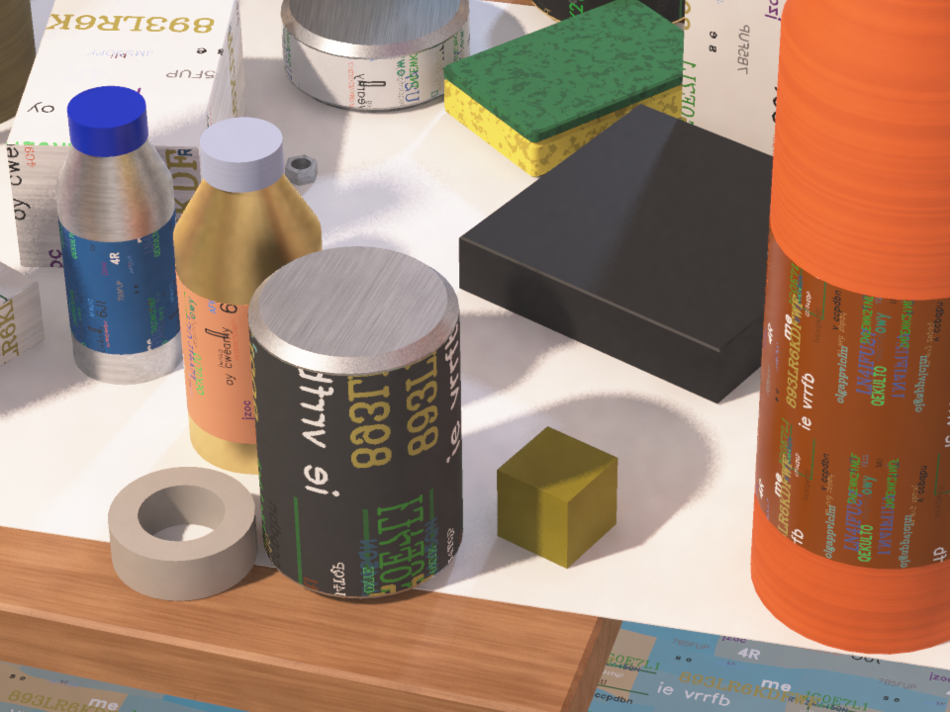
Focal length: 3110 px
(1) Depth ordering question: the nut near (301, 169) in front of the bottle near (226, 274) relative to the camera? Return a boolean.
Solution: False
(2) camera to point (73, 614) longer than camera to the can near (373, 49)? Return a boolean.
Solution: False
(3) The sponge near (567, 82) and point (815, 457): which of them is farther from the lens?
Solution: sponge near (567, 82)
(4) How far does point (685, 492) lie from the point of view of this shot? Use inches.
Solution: 46.2
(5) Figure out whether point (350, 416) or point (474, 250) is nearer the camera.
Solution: point (350, 416)
